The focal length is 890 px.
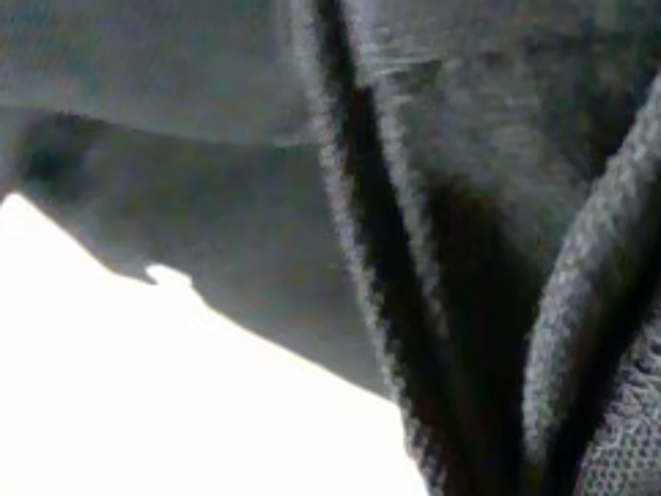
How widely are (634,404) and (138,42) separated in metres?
0.070

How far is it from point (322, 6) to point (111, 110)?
0.058 metres

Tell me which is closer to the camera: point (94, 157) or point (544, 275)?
point (544, 275)

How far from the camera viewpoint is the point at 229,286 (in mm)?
154

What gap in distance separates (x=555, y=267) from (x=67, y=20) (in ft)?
0.222

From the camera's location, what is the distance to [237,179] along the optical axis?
0.151m

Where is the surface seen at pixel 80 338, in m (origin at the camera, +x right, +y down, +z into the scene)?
(-0.059, 0.022, 0.238)

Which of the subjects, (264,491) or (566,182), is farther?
(264,491)

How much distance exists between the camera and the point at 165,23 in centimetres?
10.5

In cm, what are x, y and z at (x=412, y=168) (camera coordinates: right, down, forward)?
(0.7, -0.7, 7.5)

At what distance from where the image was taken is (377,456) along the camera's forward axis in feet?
0.566

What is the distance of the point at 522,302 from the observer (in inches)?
3.27

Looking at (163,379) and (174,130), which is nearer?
(174,130)

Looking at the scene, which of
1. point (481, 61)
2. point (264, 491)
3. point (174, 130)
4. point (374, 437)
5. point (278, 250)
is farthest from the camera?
point (264, 491)

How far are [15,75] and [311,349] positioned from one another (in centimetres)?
5.8

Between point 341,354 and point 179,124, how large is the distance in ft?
0.151

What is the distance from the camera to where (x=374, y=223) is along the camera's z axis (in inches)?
3.11

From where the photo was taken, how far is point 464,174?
7.5 cm

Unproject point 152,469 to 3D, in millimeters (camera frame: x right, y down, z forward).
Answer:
(-44, 57, 244)

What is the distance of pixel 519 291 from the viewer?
82mm

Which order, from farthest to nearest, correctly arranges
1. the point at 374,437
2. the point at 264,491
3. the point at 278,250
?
1. the point at 264,491
2. the point at 374,437
3. the point at 278,250

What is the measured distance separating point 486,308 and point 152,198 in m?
0.093

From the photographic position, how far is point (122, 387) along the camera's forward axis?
23.4 cm
